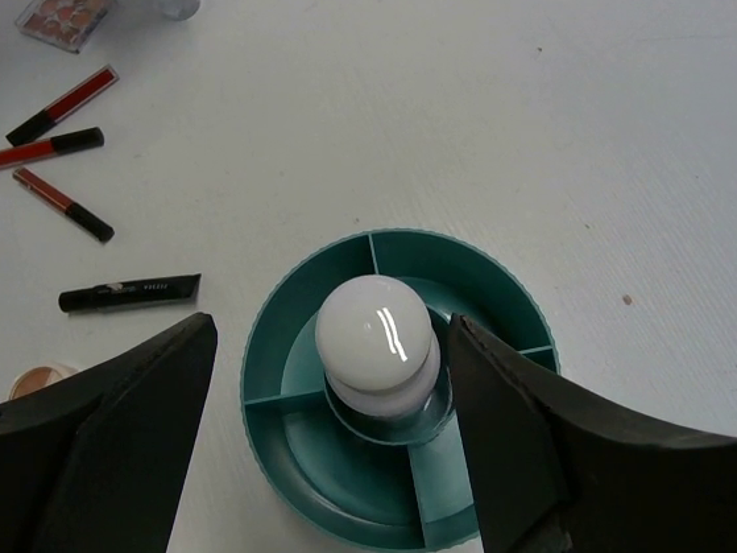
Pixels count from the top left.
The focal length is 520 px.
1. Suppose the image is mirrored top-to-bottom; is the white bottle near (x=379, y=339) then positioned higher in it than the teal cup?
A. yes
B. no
B.
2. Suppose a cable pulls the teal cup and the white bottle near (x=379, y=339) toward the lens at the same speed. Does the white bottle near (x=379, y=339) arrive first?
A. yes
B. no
A.
